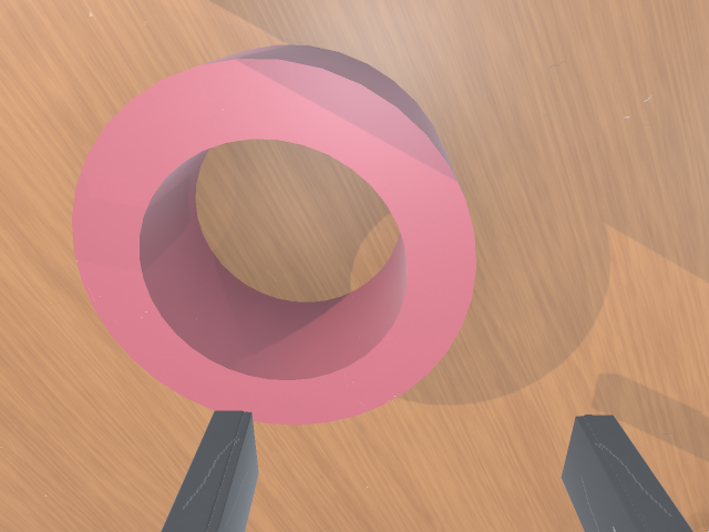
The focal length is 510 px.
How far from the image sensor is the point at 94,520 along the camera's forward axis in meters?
0.274

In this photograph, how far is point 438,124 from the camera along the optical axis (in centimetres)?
17.1

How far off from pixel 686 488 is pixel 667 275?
0.117 meters

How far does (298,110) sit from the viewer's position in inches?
4.90

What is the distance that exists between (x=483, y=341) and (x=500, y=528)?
115 millimetres

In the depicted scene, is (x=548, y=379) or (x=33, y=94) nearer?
(x=33, y=94)

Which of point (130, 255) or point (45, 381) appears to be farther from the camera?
point (45, 381)

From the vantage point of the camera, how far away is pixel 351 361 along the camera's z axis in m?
0.159

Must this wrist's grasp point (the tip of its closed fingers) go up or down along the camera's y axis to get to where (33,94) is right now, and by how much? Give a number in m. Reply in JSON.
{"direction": "up", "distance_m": 0.094}

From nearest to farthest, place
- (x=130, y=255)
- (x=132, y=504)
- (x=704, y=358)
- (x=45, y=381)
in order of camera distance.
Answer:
(x=130, y=255), (x=704, y=358), (x=45, y=381), (x=132, y=504)

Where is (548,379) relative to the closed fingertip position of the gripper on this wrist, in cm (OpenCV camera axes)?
(7.0, 1.1, 11.1)

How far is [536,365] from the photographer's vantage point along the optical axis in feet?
0.698

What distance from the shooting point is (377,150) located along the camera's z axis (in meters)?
0.128

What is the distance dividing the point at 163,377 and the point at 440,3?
0.144 metres

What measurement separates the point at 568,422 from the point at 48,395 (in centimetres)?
23.5

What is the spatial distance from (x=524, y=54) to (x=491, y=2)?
1.9cm

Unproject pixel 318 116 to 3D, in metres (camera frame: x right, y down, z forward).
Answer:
(-0.009, -0.036, 0.125)

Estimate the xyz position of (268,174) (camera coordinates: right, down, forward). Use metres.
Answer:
(-0.030, -0.032, 0.182)

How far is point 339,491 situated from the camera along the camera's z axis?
0.253 meters

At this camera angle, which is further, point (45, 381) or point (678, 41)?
point (45, 381)

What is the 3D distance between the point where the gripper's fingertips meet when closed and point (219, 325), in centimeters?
9.2

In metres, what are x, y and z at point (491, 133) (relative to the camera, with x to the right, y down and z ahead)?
(0.046, -0.044, 0.171)

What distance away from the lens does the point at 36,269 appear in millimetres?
205

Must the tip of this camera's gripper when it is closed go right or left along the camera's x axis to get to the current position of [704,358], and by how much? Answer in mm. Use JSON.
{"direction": "right", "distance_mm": 129}

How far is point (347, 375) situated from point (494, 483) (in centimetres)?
13.0

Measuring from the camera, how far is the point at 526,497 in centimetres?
24.8

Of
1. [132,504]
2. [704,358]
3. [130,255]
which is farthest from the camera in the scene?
[132,504]
